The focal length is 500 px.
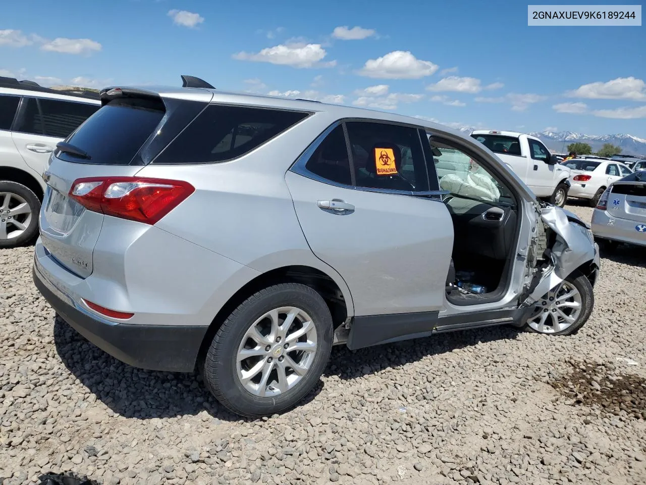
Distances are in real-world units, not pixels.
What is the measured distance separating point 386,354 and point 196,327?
6.37ft

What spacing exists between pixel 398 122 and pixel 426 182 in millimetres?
459

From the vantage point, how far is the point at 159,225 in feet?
7.93

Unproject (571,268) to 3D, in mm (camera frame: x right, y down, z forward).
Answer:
(2284, 234, 4598)

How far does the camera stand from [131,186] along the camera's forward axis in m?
2.43

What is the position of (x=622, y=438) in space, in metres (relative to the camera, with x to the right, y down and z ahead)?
(1.94, 1.27, 3.24)

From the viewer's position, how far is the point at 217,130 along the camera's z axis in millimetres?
2691

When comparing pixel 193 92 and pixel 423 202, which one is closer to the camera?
pixel 193 92

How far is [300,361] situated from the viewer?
307 cm

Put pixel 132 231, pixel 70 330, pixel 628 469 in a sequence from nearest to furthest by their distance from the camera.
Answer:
1. pixel 132 231
2. pixel 628 469
3. pixel 70 330

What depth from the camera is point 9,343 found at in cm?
348

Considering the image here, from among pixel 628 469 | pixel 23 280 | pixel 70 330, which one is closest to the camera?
pixel 628 469

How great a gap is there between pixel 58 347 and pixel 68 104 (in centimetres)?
392

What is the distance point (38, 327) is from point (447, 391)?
3.06 metres

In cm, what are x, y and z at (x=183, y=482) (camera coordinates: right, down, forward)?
(-69, 119, 249)

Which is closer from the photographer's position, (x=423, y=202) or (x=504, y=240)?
(x=423, y=202)

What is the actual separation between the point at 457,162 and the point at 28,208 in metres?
4.76

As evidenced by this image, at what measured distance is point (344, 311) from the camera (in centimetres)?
322

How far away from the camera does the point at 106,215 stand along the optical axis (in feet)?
8.08

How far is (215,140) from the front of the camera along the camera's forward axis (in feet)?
8.75

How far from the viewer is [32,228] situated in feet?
18.9

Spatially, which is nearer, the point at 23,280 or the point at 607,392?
the point at 607,392

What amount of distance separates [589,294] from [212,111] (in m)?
3.95
